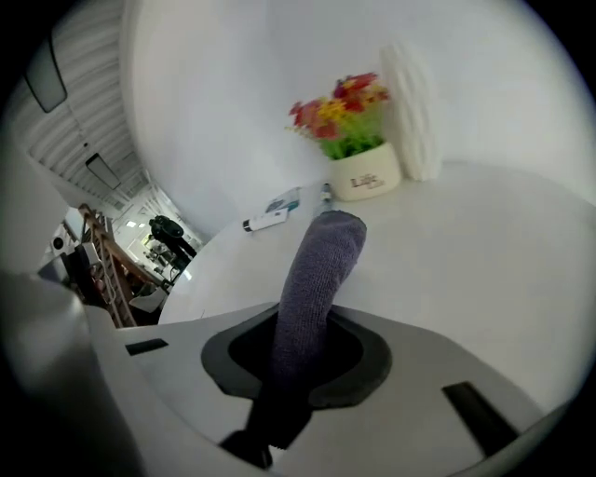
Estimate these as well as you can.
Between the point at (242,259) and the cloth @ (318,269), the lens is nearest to the cloth @ (318,269).
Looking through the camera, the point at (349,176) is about 21 centimetres away.
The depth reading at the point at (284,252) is 24 centimetres.
